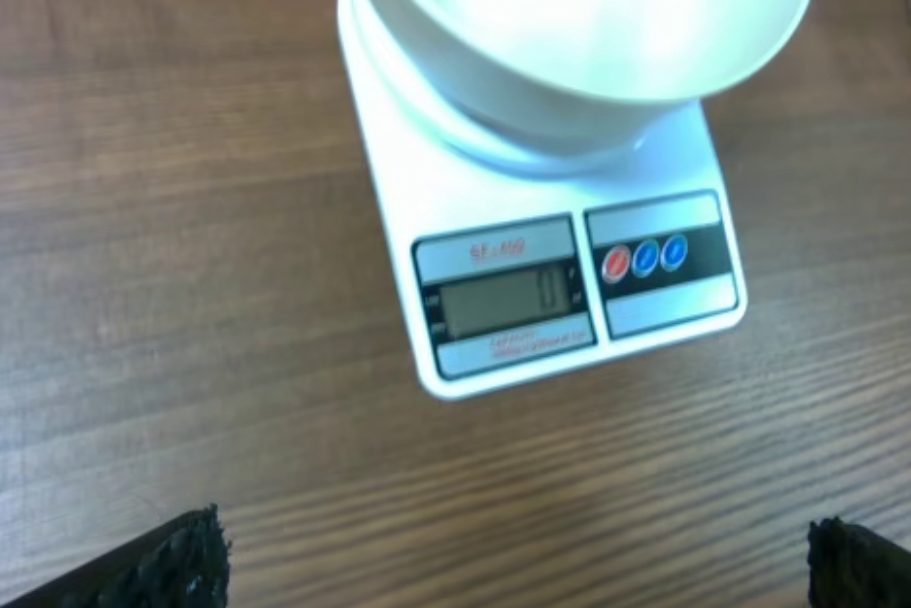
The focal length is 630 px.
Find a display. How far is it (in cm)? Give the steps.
Position in the image: (490, 304)
Edge pixels: (443, 314), (566, 286)
Span in pixels = √((566 − 443)² + (314 − 286)²) = 126 px
Physical span ≈ 5.1 cm
Depth = focal length × physical span ÷ span in pixels = 630 × 5.1 ÷ 126 = 25.5 cm
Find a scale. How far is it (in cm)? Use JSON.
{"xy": [564, 255], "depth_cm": 25.8}
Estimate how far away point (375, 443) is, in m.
0.243
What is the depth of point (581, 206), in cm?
26.1
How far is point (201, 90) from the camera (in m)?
0.245
